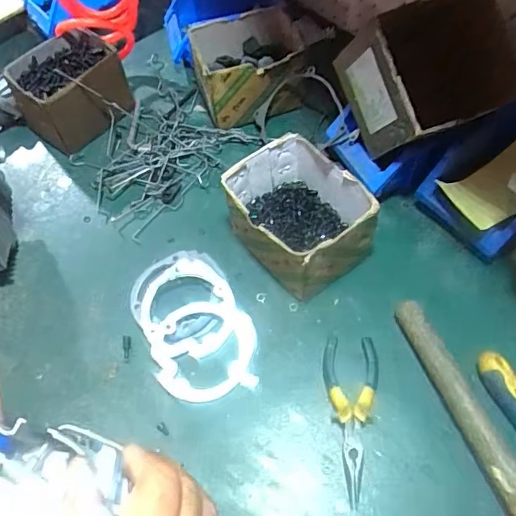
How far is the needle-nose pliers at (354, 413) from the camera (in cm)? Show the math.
Opposite edges: (362, 338), (361, 489)
Real size across the view ≈ 14.8 cm
Size in pixels = √((362 - 361)² + (489 - 338)²) = 151 px
Focal length ≈ 490 px
Depth = focal length · real size / size in pixels = 490 · 14.8 / 151 = 48.0 cm
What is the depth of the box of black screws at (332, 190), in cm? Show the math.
Opposite edges: (250, 154), (352, 269)
Real size across the view ≈ 17.3 cm
Size in pixels = √((352 - 250)² + (269 - 154)²) = 154 px
Depth = focal length · real size / size in pixels = 490 · 17.3 / 154 = 55.0 cm
